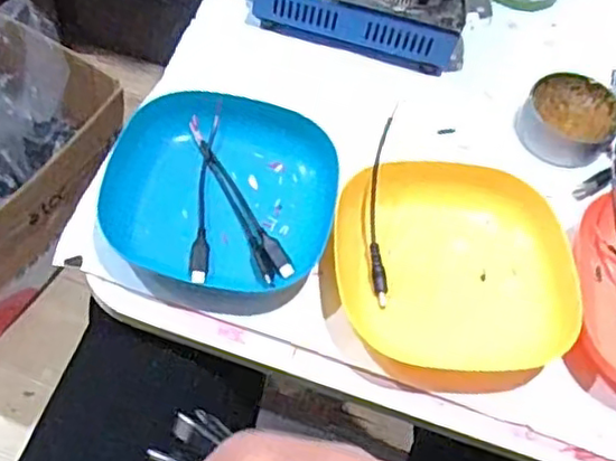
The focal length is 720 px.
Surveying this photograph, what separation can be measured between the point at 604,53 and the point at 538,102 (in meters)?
0.083

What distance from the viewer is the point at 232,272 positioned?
1.398ft

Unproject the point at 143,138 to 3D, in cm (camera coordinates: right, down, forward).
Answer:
(-10.5, -5.9, 45.1)

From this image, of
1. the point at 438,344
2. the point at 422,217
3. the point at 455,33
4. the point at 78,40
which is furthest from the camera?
the point at 78,40

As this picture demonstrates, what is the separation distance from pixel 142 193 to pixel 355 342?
159 millimetres

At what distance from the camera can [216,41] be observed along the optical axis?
1.750 ft

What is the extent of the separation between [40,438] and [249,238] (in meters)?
0.183

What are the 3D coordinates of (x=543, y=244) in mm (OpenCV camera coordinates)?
(143, 9, 453)

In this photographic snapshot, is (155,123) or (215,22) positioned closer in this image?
(155,123)

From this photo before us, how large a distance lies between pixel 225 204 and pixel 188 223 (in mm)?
28

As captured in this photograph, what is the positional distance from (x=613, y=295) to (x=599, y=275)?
0.58 inches

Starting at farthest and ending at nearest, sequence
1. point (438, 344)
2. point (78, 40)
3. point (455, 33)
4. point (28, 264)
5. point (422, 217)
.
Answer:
point (78, 40) → point (28, 264) → point (455, 33) → point (422, 217) → point (438, 344)

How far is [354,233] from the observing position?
0.447m

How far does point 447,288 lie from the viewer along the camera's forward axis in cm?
44.8

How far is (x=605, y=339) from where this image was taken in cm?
44.3

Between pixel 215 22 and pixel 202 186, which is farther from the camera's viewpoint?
pixel 215 22

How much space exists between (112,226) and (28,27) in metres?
0.530

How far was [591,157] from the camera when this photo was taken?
51.0 centimetres

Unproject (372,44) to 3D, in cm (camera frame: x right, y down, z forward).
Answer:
(4.6, -13.7, 53.6)

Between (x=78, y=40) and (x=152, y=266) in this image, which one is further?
(x=78, y=40)

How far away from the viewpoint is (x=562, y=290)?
0.434 meters

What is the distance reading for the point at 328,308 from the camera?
425 millimetres

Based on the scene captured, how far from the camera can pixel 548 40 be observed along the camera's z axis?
0.570 metres
